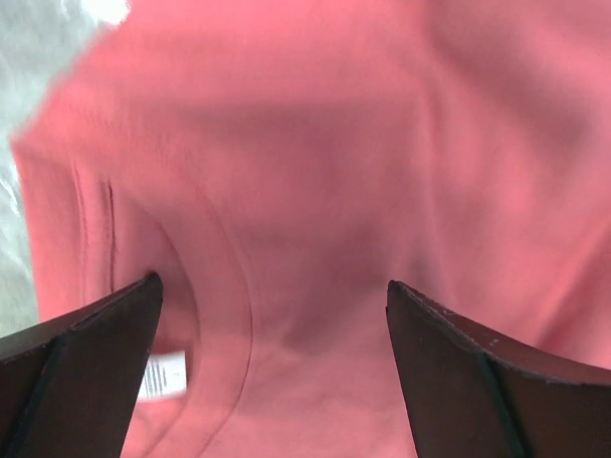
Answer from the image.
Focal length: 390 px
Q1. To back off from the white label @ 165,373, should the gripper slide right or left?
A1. right

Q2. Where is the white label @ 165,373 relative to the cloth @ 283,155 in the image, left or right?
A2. left

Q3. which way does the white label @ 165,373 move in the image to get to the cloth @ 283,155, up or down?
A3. up

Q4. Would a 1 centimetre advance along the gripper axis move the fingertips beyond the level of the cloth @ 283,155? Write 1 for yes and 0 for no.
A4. 0

